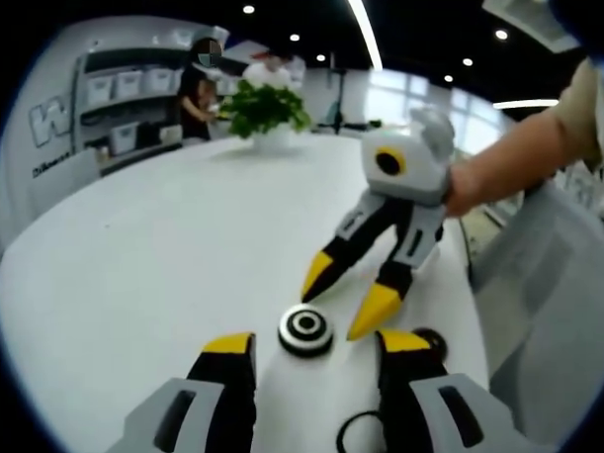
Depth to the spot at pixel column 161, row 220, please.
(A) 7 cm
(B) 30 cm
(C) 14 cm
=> (B) 30 cm
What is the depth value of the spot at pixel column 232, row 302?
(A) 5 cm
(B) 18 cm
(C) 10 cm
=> (B) 18 cm
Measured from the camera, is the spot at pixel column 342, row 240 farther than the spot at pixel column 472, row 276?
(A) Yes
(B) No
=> (B) No
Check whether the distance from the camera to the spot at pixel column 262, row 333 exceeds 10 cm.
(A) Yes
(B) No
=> (A) Yes
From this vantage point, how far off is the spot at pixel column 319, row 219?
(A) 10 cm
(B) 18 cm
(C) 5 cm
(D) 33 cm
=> (D) 33 cm
